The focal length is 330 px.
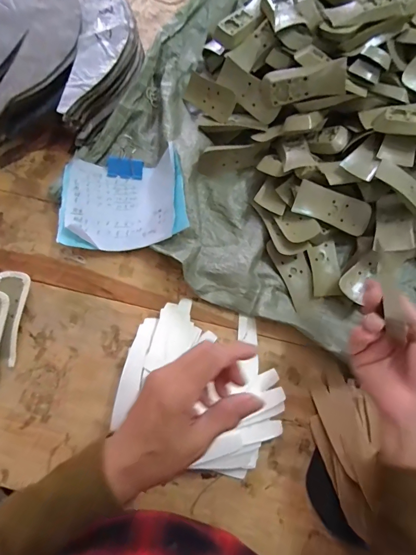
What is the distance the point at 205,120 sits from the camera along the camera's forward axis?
519mm

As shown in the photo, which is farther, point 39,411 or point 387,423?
point 39,411

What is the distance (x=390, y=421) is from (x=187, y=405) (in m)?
0.182

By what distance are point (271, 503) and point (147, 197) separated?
16.46 inches

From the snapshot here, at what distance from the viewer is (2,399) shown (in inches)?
15.72

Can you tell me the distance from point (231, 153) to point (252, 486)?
17.19 inches

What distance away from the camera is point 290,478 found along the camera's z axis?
38.3cm

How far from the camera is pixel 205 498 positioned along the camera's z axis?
0.375 meters

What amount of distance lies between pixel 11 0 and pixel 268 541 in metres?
0.826

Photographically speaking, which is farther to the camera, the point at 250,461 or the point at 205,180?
the point at 205,180

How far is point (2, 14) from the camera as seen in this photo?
50.3 cm

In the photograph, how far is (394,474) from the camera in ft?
0.907

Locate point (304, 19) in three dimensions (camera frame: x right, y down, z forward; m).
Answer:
(0.132, -0.352, 0.451)

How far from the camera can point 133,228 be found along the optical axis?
1.521 ft

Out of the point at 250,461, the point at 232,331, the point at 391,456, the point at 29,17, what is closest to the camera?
the point at 391,456

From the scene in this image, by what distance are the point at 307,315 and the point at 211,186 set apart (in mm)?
231

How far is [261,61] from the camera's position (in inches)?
19.12

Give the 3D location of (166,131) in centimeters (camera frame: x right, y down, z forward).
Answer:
(-6.0, -21.1, 47.9)

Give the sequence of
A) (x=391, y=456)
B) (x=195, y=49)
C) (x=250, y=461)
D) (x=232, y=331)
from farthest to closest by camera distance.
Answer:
(x=195, y=49) → (x=232, y=331) → (x=250, y=461) → (x=391, y=456)

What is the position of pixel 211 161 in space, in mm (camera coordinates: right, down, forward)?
(5, -171, 489)

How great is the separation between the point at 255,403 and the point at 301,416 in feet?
0.623

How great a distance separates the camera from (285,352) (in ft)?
1.418
